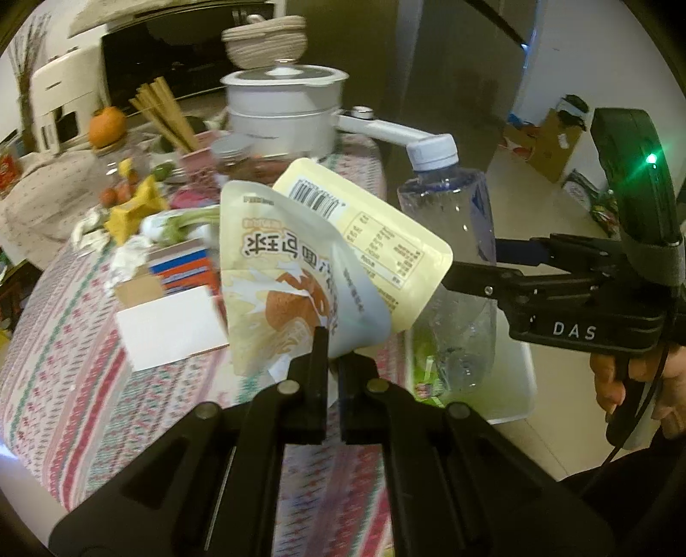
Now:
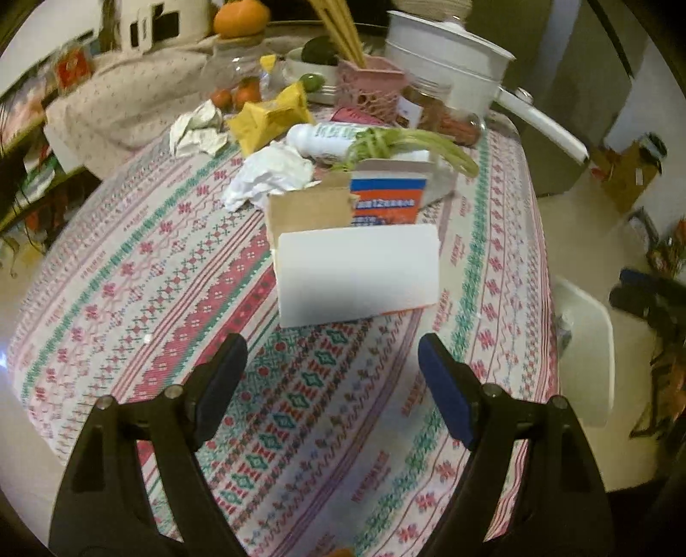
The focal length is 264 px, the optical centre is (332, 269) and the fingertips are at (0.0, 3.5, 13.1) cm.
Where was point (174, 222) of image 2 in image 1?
[81, 309]
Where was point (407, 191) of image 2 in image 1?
[195, 262]
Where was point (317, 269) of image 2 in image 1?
[140, 331]
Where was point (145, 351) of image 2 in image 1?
[72, 396]
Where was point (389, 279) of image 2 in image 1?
[182, 332]
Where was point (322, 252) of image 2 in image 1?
[139, 320]
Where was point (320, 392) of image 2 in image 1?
[157, 411]
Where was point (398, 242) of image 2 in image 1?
[182, 304]
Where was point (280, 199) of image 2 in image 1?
[120, 288]
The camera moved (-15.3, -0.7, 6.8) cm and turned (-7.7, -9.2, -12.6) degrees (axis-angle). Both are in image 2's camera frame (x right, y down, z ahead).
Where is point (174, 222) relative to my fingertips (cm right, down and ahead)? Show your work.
Same point in image 1: (81, 309)
Lens distortion: too large to triangulate
Estimated depth ≈ 22.3 cm
Right of the camera ≈ -15.5 cm
Down from the camera ≈ -4.6 cm
From the fingertips = (right, down, depth) − fingertips = (-15.5, -4.6, 22.3) − (0.0, 3.5, 13.1) = (-15.5, -8.1, 9.2) cm
Between the fingers? no
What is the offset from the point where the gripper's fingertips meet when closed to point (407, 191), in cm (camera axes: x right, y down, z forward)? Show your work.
Same point in image 1: (195, 262)
Lens distortion: too large to triangulate
Estimated depth ≈ 19.7 cm
Right of the camera ≈ 5.9 cm
Down from the camera ≈ -6.2 cm
From the fingertips = (right, down, depth) − fingertips = (5.9, -6.2, 19.7) − (0.0, 3.5, 13.1) = (5.9, -9.7, 6.6) cm
Between the fingers? no
